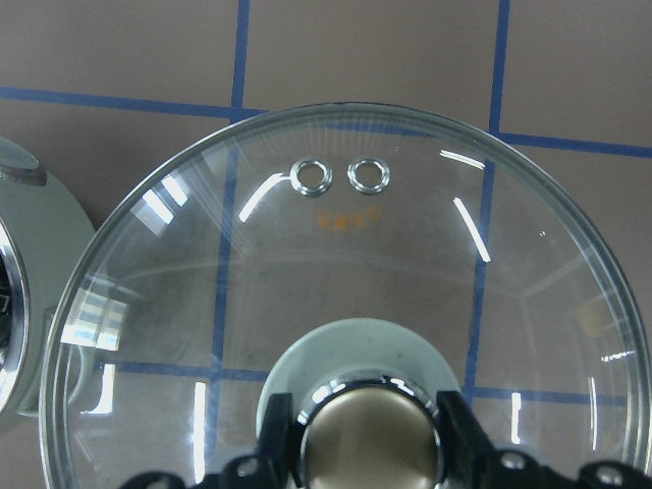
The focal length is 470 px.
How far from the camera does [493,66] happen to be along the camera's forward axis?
43.1 centimetres

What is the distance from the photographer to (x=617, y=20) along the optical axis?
43.2 centimetres

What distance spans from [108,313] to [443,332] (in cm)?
32.2

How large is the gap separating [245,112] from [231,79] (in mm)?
31

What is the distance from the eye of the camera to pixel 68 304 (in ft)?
0.610

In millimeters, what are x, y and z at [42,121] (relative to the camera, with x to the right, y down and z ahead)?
(-259, -107, 418)

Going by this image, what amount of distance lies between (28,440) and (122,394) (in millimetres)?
319

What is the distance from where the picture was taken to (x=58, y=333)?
0.186m

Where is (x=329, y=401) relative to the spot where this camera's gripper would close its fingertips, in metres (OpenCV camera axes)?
(-0.012, -0.015, -0.028)

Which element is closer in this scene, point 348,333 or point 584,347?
point 348,333

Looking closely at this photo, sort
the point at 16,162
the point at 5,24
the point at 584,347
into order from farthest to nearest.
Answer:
the point at 5,24 → the point at 16,162 → the point at 584,347

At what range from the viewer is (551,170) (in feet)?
1.436

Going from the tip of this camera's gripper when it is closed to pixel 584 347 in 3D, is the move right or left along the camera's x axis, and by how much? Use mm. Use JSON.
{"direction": "right", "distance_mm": 101}

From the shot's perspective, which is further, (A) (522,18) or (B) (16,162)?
(A) (522,18)

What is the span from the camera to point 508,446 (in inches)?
14.67

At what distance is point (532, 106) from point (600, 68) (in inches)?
2.88

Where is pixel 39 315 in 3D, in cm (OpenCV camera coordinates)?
(-18.8, 4.8, 30.1)

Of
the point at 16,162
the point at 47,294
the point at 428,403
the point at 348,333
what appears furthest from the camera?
the point at 16,162

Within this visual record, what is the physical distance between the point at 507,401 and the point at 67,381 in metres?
0.377

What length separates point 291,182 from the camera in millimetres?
210

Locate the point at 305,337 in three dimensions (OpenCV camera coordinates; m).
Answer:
(-0.009, 0.032, 0.157)

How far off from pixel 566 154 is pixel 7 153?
466mm

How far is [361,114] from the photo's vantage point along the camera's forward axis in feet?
0.634

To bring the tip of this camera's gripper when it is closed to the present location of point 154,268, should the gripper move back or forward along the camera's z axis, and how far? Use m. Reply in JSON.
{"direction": "forward", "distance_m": 0.046}

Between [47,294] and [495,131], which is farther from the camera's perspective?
[495,131]

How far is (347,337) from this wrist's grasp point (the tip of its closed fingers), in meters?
0.029

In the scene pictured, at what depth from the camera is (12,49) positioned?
41.4 cm
